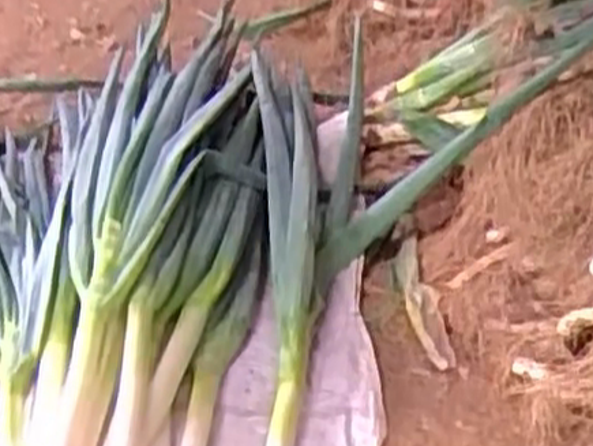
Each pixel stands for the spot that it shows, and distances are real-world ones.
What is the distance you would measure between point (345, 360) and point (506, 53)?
476 mm

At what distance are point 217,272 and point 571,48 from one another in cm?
51.3

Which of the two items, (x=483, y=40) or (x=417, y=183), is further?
(x=483, y=40)

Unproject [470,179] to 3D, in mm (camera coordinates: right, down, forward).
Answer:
(222, -54, 1273)

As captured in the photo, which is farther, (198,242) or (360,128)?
(360,128)

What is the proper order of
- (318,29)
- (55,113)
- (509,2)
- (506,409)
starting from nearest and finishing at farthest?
(506,409) → (509,2) → (55,113) → (318,29)

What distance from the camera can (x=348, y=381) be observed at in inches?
44.05

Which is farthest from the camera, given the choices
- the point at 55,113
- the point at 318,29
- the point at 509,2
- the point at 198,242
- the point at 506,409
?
the point at 318,29

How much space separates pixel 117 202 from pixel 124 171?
5.5 centimetres

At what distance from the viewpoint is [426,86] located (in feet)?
4.77

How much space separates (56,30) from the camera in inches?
83.09

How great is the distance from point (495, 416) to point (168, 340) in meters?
0.38

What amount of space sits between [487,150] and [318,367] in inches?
13.70

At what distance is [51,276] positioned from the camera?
1244 mm

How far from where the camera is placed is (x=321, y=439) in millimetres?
1075

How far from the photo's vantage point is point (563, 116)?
3.899 feet

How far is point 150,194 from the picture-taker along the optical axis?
49.54 inches

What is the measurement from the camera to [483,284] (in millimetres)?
1181

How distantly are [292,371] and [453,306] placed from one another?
0.726ft

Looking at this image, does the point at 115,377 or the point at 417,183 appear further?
the point at 417,183

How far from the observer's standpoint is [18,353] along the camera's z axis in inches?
46.24

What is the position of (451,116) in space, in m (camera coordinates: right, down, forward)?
(0.221, -0.150, 1.432)

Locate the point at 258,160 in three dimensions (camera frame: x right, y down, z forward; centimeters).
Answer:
(-5.3, -8.5, 137.1)
